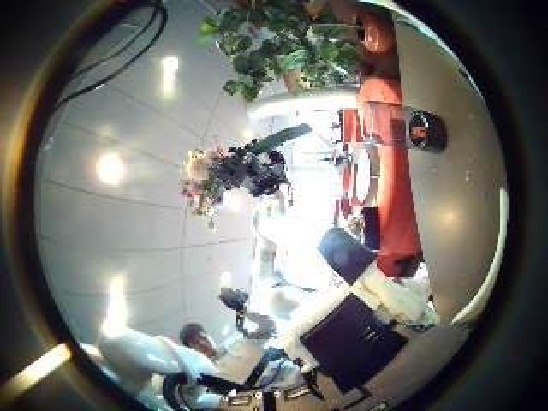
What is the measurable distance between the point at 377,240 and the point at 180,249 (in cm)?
235.4

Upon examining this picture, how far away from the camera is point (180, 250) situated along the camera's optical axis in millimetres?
1617

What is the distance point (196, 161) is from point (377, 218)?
4.238ft

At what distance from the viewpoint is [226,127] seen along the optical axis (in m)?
2.324

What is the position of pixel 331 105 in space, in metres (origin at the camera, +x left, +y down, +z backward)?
(-1.353, -2.144, -2.263)

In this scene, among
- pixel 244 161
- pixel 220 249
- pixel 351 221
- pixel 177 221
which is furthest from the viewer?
pixel 220 249

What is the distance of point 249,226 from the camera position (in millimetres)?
3354

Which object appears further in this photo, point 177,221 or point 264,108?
point 264,108

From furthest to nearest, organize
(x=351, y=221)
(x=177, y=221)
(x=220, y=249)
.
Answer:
(x=220, y=249) > (x=177, y=221) > (x=351, y=221)

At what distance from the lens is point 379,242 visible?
0.813 m

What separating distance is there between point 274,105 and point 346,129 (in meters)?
1.898

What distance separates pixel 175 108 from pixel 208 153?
189.2 cm

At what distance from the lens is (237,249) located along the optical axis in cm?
291.7

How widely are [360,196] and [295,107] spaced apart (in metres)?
2.417

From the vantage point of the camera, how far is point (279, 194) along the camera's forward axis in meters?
0.552

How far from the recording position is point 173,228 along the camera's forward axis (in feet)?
5.029

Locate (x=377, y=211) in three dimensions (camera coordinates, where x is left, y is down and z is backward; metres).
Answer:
(-0.931, 0.078, -0.919)

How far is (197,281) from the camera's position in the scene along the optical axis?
73.14 inches

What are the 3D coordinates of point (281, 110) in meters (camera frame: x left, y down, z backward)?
(-0.287, -2.259, -2.766)

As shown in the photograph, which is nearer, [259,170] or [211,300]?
[259,170]

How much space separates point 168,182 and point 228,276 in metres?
2.322

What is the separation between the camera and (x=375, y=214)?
913 millimetres
